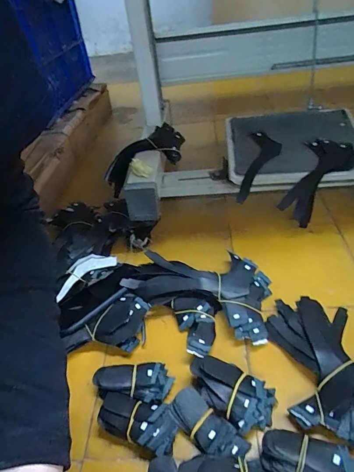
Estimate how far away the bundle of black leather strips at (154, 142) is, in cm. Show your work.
Edges: (105, 180), (182, 135)
True size ≈ 18.4 cm
Size in pixels = √((182 - 105)² + (180 - 135)²) = 89 px
Focal length ≈ 350 px
Distance from the camera = focal length · true size / size in pixels = 350 · 18.4 / 89 = 72.4 cm
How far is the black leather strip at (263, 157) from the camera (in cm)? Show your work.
Edges: (258, 131), (242, 203)
True size ≈ 14.3 cm
Size in pixels = √((258 - 242)² + (203 - 131)²) = 74 px
Distance from the camera = focal length · true size / size in pixels = 350 · 14.3 / 74 = 67.6 cm
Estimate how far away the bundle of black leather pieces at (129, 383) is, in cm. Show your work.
Edges: (92, 381), (173, 381)
True size ≈ 10.3 cm
Size in pixels = 173 - 92 = 81 px
Distance from the camera = focal length · true size / size in pixels = 350 · 10.3 / 81 = 44.5 cm
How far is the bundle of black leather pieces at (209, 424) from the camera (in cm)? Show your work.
Edges: (177, 393), (244, 457)
True size ≈ 10.7 cm
Size in pixels = √((244 - 177)² + (457 - 393)²) = 93 px
Distance from the camera = focal length · true size / size in pixels = 350 · 10.7 / 93 = 40.3 cm
